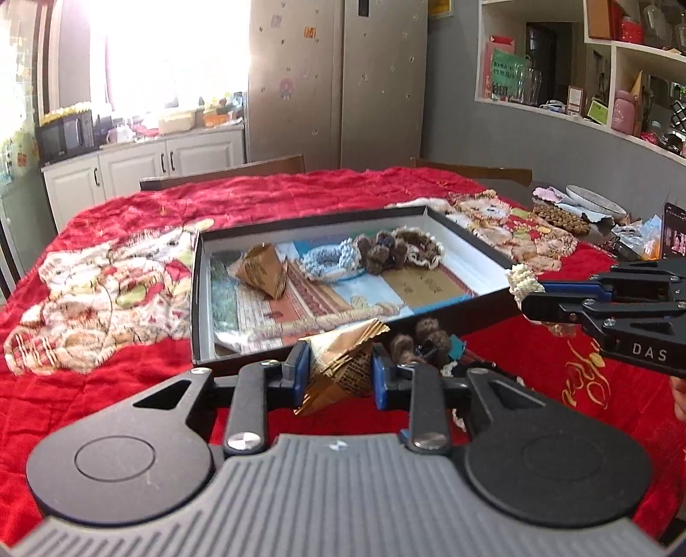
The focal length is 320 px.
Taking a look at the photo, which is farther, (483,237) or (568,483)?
(483,237)

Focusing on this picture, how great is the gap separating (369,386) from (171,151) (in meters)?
1.854

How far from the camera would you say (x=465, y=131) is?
53.02 inches

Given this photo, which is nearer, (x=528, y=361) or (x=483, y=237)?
(x=528, y=361)

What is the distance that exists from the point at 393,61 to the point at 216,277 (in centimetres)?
151.6

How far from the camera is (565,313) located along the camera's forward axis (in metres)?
0.155

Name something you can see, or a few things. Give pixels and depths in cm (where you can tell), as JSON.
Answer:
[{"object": "cream tuft", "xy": [521, 278], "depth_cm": 19.4}, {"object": "black shallow box", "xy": [198, 300]}, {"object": "gold-brown folded paper packet", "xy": [343, 377], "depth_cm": 13.6}, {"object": "brown-and-cream scrunchie", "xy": [422, 248]}, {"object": "blue scrunchie", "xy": [328, 261], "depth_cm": 34.1}, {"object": "phone", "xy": [675, 231]}]

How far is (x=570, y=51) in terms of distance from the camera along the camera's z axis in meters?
1.662

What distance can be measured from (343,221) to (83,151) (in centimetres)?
188.4

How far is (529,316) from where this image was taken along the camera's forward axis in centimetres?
18.0

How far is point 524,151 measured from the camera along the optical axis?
1.052 meters

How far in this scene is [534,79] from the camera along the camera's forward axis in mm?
996

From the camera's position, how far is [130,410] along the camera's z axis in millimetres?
63

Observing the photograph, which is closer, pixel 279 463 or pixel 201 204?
pixel 279 463

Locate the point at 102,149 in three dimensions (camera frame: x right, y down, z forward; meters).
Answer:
(-1.371, -0.713, 1.373)

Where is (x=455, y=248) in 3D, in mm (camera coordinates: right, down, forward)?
(152, -31, 400)

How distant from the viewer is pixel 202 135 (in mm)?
1567

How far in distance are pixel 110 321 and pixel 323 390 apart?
0.264 meters
